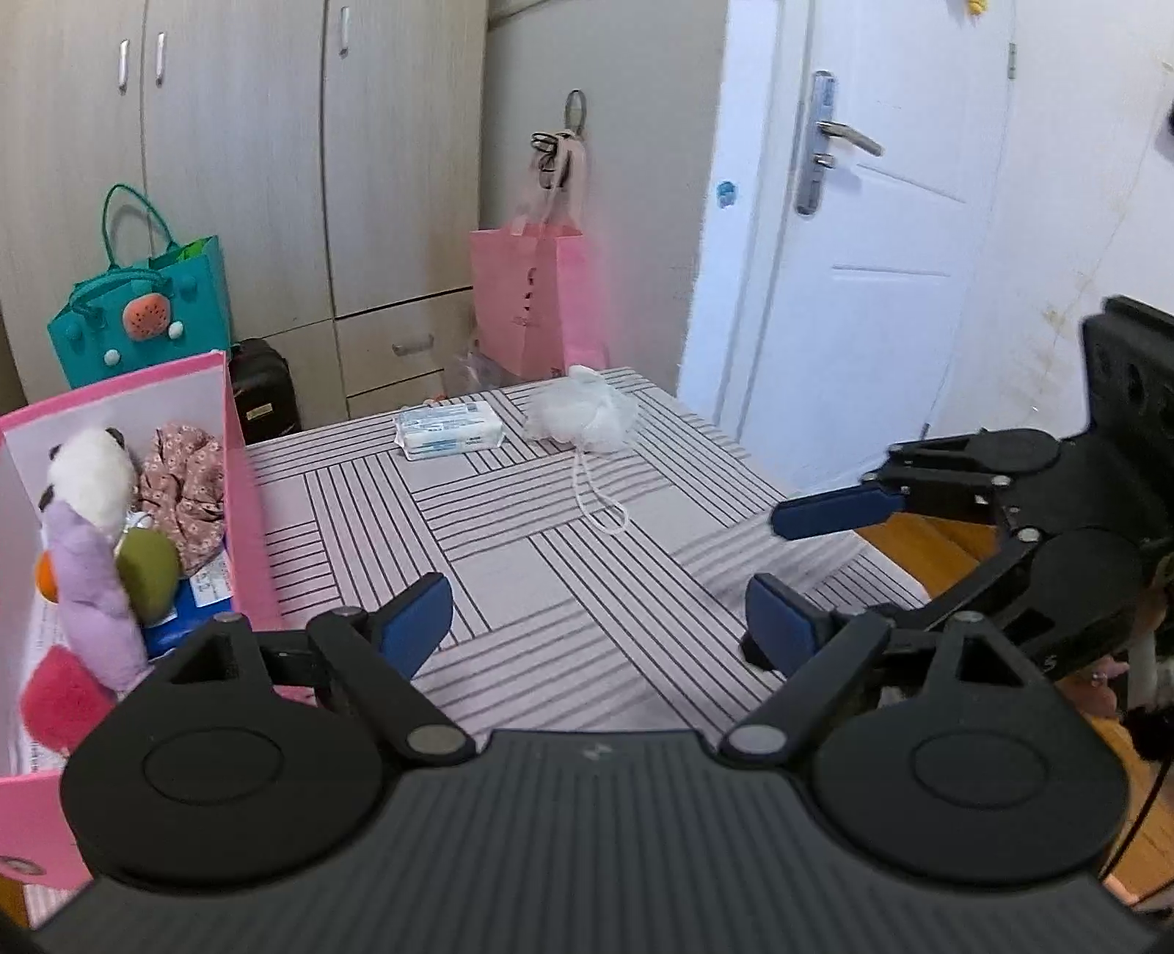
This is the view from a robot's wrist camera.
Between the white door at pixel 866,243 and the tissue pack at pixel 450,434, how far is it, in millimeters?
About 796 millimeters apart.
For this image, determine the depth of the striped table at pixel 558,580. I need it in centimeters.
I'd estimate 32.5 centimeters.
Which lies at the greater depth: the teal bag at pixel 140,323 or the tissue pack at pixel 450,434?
Looks like the teal bag.
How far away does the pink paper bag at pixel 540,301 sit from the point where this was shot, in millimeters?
That's 864 millimeters.
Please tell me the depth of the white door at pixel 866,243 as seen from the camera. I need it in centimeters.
81.8 centimeters from the camera.
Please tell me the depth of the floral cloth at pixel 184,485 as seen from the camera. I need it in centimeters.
Looks like 28.8 centimeters.
